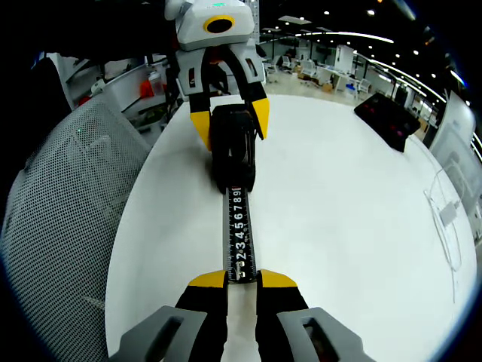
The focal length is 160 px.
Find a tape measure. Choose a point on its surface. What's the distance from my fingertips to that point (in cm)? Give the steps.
Where the fingertips would meet: pixel (247, 264), depth ≈ 12.5 cm
Tape measure: pixel (239, 248), depth ≈ 13.2 cm
Forward = object depth - fingertip depth = 13.2 - 12.5 = 0.7 cm
Right of the fingertips ≈ -0.7 cm
Down from the fingertips ≈ -1.3 cm
Straight-line distance = √(forward² + right² + down²) = √(0.7² + (-0.7)² + (-1.3)²) = 1.6 cm
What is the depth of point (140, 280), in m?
0.117
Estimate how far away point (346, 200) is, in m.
0.170
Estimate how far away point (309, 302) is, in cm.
10.6
